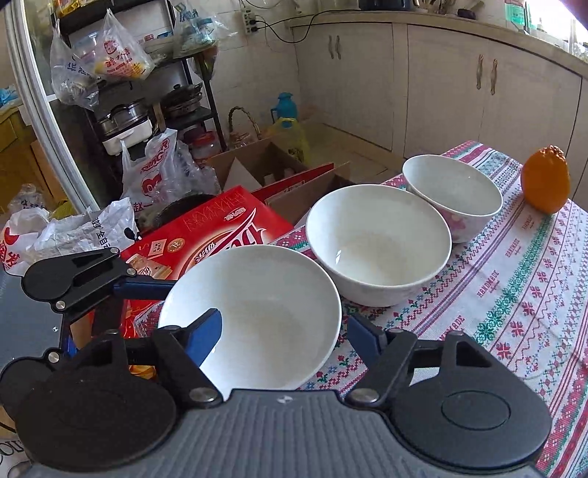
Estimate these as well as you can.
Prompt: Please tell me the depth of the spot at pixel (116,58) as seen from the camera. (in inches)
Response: Close to 27in.

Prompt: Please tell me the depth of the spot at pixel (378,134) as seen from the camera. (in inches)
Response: Close to 51in.

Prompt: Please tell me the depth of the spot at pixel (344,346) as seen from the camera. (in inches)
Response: Close to 7in.

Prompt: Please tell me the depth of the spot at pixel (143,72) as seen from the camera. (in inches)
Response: Close to 31in.

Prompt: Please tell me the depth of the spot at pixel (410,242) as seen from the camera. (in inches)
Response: Close to 8in.

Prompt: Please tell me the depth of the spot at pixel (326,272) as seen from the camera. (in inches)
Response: Close to 7in.

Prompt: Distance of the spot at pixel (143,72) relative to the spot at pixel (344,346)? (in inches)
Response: ~44in

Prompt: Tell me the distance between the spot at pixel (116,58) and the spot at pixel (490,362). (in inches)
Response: About 48in, straight-line.

